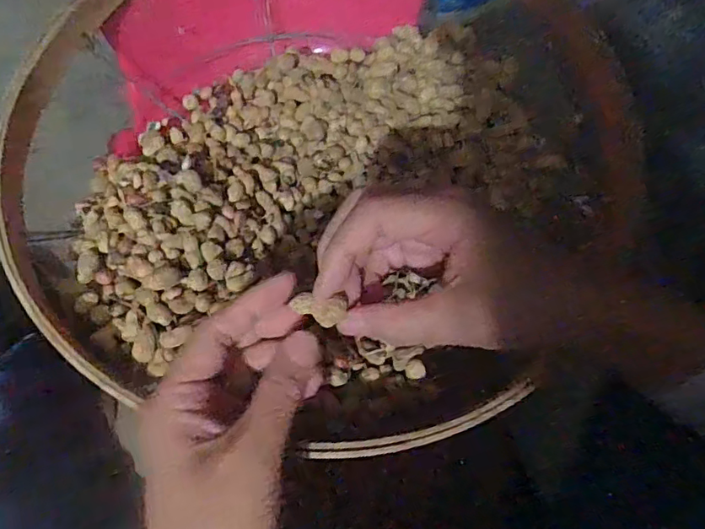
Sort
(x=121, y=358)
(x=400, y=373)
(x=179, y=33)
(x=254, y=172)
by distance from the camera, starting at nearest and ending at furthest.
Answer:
1. (x=121, y=358)
2. (x=400, y=373)
3. (x=254, y=172)
4. (x=179, y=33)

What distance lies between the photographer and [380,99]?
1.566 feet

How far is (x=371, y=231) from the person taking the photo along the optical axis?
24.1 cm

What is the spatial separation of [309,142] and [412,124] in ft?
0.303

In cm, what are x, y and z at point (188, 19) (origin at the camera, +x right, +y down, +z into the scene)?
(-15.2, -22.6, 48.2)

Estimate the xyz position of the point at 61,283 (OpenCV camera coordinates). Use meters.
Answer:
(-0.194, 0.012, 0.347)

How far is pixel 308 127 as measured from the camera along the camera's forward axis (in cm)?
47.4

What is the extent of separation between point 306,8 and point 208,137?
0.164m

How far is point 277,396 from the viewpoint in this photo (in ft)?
0.757

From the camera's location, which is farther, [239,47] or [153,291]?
[239,47]

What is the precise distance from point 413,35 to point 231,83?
6.80 inches

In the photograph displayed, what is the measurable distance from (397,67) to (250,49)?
152 mm

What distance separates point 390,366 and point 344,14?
13.57 inches

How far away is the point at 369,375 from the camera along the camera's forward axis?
369 mm

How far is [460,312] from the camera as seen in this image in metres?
0.242

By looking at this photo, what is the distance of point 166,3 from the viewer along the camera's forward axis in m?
0.464

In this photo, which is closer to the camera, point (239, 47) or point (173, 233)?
point (173, 233)

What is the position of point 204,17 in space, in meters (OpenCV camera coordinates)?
(-0.139, -0.231, 0.487)

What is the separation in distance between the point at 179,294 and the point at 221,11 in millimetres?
291

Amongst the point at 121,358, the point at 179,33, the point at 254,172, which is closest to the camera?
the point at 121,358

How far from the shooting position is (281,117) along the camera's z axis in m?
0.484

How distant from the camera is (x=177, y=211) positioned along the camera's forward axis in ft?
1.264

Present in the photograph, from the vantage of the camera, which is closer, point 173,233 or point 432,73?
point 173,233
